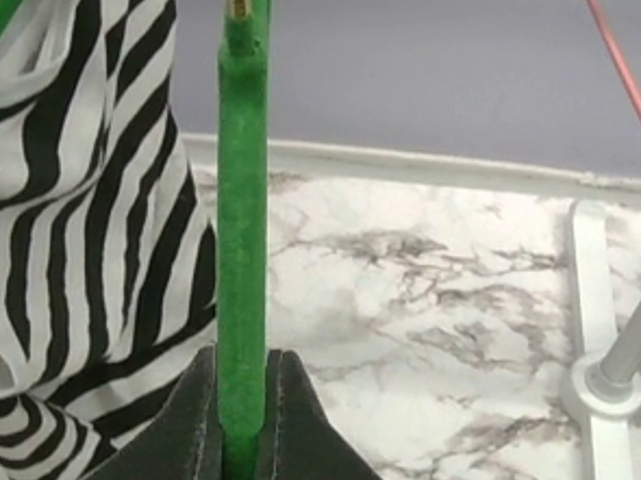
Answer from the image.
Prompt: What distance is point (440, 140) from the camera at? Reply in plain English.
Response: The distance between the lens and point (440, 140) is 80.1 cm.

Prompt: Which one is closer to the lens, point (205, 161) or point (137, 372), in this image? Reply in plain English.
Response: Comparing point (205, 161) and point (137, 372), the smaller distance from the camera belongs to point (137, 372).

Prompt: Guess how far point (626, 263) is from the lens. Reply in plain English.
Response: Judging by eye, point (626, 263) is 75.5 cm from the camera.

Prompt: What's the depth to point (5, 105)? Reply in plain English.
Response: The photo places point (5, 105) at a depth of 37.4 cm.

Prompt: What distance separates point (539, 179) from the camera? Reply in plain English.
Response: Point (539, 179) has a depth from the camera of 80.8 cm.

